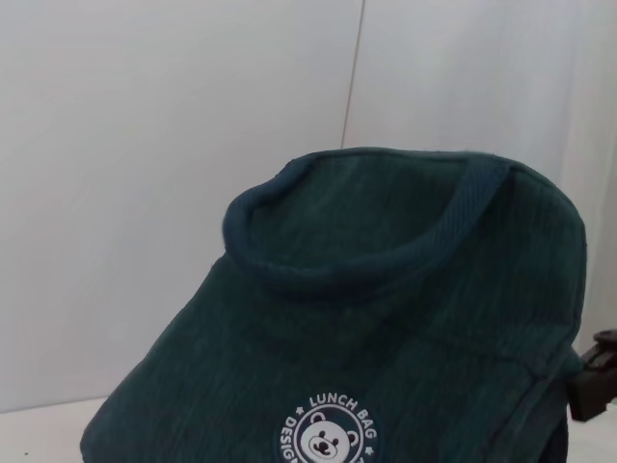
The depth at the spot at (x=615, y=420) is 0.724m.
Along the optical axis, the spot at (x=613, y=101) is offset behind the spot at (x=115, y=370) by 0.890m.
The spot at (x=14, y=46) lies at roughly 0.382m from the camera.
As the crow flies, the spot at (x=615, y=420) to the spot at (x=14, y=46) is 0.749m.
Looking at the spot at (x=517, y=66) and the spot at (x=372, y=48), the camera sits closer to the spot at (x=372, y=48).
The estimated depth of the spot at (x=47, y=220) from the camera is 0.414m.
Between the spot at (x=613, y=101) and the spot at (x=115, y=370), the distance is 1.309m.
